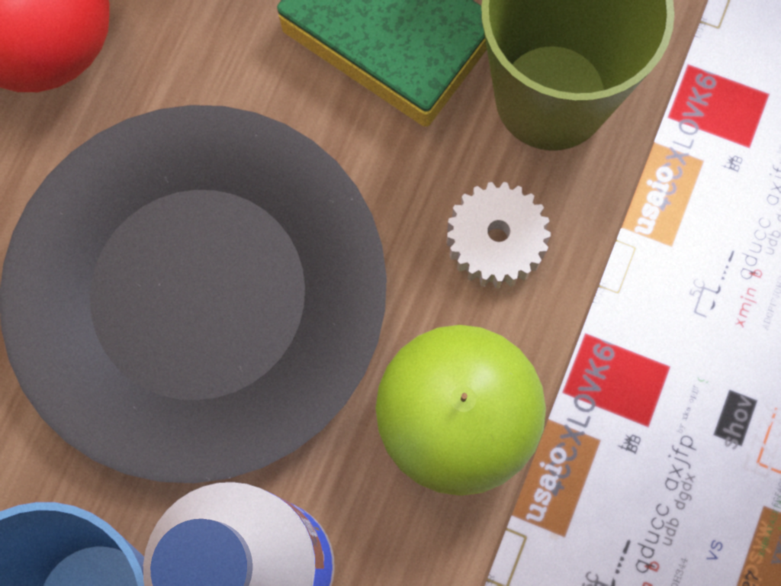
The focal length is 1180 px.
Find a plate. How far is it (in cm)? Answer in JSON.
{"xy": [193, 294], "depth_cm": 57.0}
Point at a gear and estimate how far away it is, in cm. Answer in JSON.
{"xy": [506, 218], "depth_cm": 56.3}
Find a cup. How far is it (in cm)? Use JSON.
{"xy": [570, 62], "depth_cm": 59.3}
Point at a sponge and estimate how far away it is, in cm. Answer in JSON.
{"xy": [393, 46], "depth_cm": 57.2}
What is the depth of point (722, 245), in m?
1.35
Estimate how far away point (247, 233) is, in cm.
57.6
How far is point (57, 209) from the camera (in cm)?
57.1
